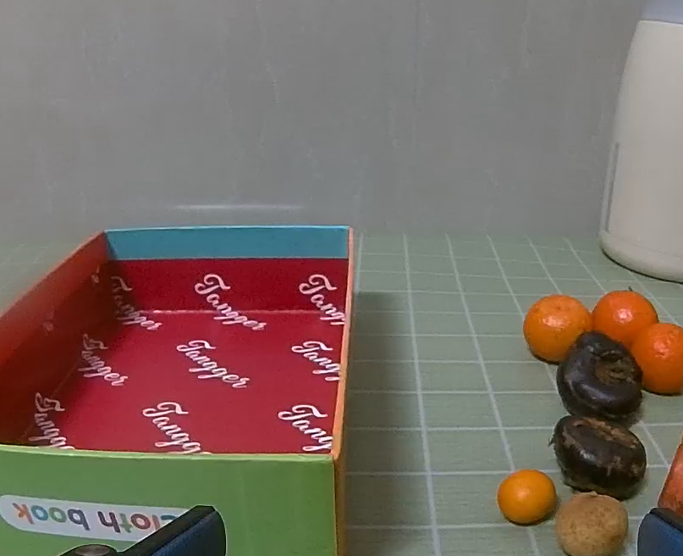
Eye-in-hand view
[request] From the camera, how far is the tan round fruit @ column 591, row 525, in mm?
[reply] 191 mm
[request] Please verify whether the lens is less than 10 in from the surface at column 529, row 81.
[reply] no
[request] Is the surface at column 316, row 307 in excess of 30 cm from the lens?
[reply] yes
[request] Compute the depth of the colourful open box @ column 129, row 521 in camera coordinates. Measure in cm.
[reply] 18.3 cm
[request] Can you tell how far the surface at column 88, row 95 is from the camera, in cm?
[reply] 58.8 cm
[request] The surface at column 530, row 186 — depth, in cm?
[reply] 58.0 cm
